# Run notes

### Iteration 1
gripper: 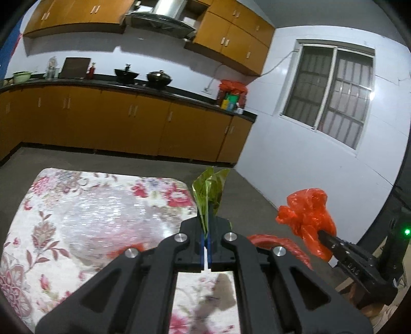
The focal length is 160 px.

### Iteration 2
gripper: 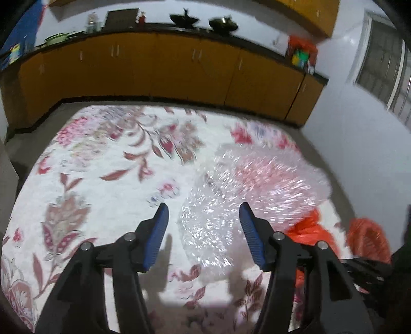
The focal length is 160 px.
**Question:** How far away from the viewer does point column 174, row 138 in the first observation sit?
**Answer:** 1.76 metres

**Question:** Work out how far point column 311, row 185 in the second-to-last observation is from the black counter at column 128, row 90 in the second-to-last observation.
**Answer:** 2.04 metres

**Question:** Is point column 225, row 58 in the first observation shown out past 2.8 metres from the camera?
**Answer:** no

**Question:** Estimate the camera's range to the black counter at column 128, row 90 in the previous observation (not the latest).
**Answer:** 1.29 metres

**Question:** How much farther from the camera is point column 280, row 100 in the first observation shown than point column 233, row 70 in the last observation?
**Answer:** 0.47 metres

